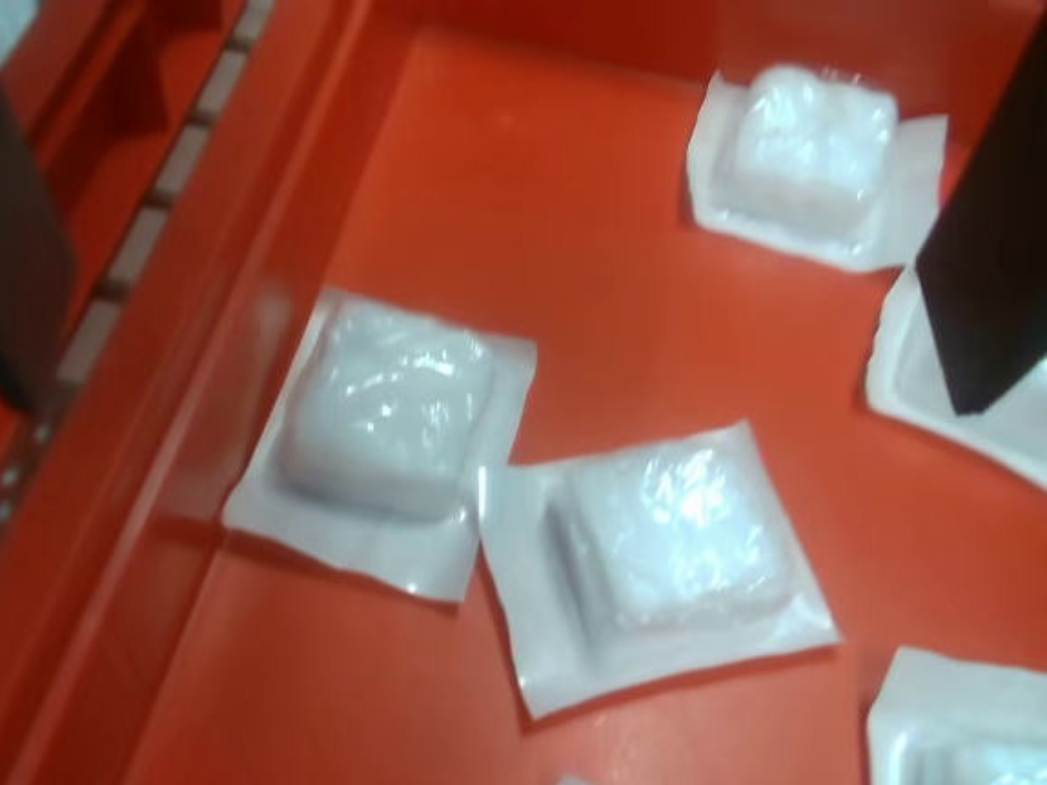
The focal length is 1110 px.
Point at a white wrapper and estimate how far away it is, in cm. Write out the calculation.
Location: (397, 401)
Opposite edges: (340, 566), (419, 316)
Size in the image = √((419 - 340)² + (566 - 316)²) = 262 px
Real size ≈ 7.3 cm
Depth = focal length · real size / size in the image = 1110 · 7.3 / 262 = 30.9 cm
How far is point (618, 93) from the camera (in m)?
0.405
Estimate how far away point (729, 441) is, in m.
0.316
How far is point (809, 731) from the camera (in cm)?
28.7
